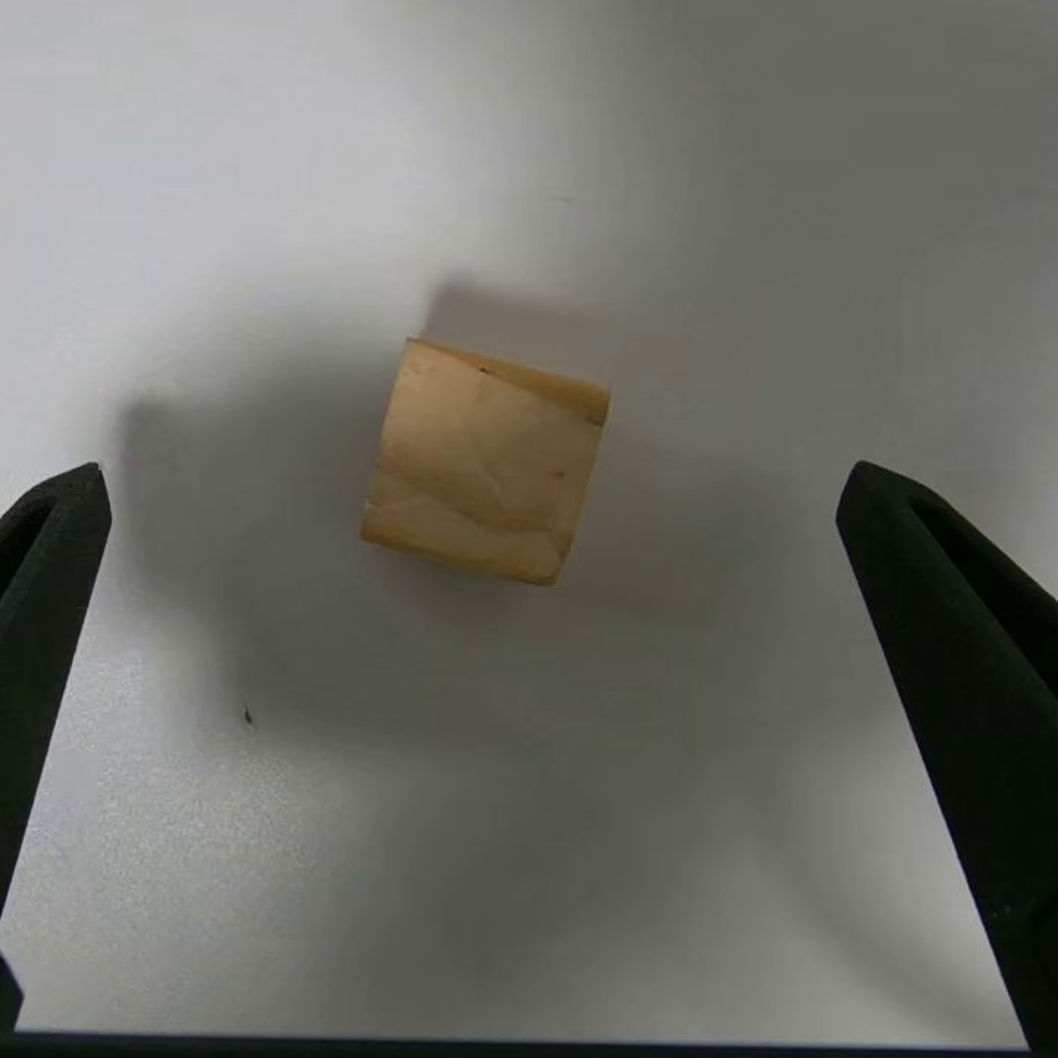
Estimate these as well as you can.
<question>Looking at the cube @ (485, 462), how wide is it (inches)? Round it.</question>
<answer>~1in</answer>
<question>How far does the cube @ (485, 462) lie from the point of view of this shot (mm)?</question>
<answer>~114mm</answer>
